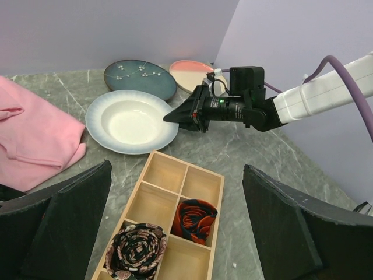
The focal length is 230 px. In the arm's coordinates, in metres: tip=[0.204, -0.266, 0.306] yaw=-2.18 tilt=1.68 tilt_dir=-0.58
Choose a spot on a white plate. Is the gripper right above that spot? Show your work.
White plate: pixel (131, 122)
Going straight down, the gripper lands at: (128, 270)
Gap right in the image ~ -0.051 m
Gap up in the image ~ 0.333 m
Image right, in the arm's axes = (cos(yaw), sin(yaw)) = (cos(-2.18), sin(-2.18)) = (-0.572, -0.820)
Image up, in the arm's axes = (-sin(yaw), cos(yaw)) = (0.820, -0.572)
Move = gap right * image right + gap up * image up = -0.051 * (-0.572, -0.820) + 0.333 * (0.820, -0.572) = (0.302, -0.149) m
New position = tip + move = (0.204, -0.266) + (0.302, -0.149) = (0.506, -0.415) m
Length of the move = sqrt(0.302**2 + (-0.149)**2) = 0.337 m
Lined up (within 0.02 m)? 0.337 >= 0.02, so no
